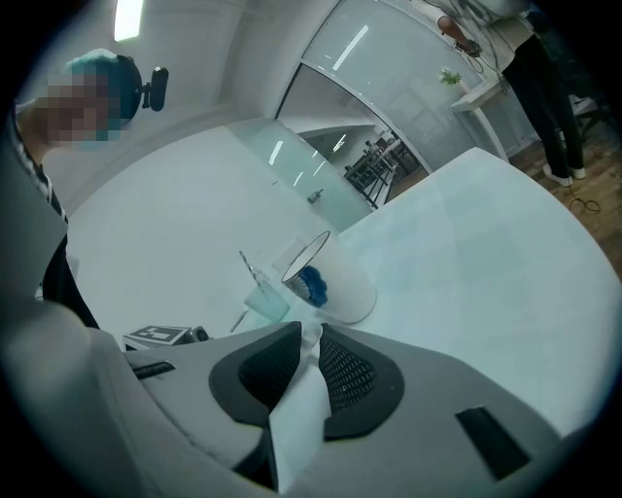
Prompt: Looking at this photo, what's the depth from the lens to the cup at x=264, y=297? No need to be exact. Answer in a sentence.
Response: The z-distance from the camera to the cup at x=264, y=297 is 0.32 meters.

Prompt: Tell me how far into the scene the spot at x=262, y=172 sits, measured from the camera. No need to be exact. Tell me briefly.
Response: The depth of the spot at x=262, y=172 is 1.30 meters.

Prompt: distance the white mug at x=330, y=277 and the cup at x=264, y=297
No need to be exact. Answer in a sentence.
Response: The white mug at x=330, y=277 and the cup at x=264, y=297 are 0.25 meters apart.

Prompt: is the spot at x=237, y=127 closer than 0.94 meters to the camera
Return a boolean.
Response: false

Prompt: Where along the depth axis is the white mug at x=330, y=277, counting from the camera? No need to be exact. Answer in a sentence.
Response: The camera sees the white mug at x=330, y=277 at a depth of 0.13 meters.

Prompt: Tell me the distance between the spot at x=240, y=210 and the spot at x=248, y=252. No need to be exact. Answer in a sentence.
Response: From the spot at x=240, y=210 to the spot at x=248, y=252 it is 0.36 meters.

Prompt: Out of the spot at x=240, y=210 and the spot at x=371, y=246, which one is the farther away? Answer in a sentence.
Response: Comparing how far the spot at x=240, y=210 and the spot at x=371, y=246 are from the camera, the farther is the spot at x=240, y=210.

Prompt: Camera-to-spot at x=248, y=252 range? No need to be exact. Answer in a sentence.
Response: By my estimate, the spot at x=248, y=252 is 1.04 meters from the camera.

